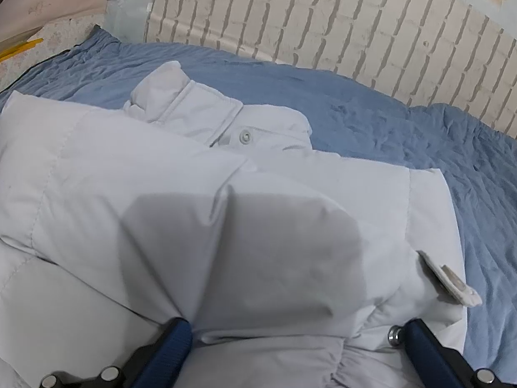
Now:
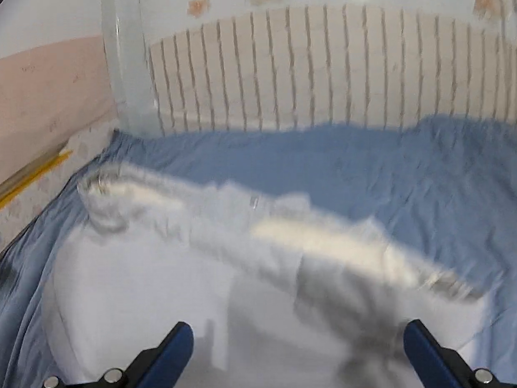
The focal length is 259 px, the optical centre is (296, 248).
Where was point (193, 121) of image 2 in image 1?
[183, 32]
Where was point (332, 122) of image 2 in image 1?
[336, 73]
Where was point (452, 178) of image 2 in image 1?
[464, 171]
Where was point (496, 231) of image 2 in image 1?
[512, 245]
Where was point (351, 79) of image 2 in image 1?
[373, 38]
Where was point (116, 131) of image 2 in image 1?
[96, 28]
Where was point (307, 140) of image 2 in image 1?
[306, 80]
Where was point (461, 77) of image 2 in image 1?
[487, 83]
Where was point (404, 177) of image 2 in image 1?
[417, 150]
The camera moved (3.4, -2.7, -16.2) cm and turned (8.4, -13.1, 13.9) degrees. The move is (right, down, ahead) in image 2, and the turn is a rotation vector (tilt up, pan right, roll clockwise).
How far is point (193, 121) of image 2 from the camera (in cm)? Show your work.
In image 1: (183, 32)
Lens distortion: too large to triangulate
Estimated depth: about 111.8 cm
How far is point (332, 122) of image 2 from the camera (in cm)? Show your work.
In image 1: (336, 73)
Lens distortion: too large to triangulate
Estimated depth: about 104.1 cm
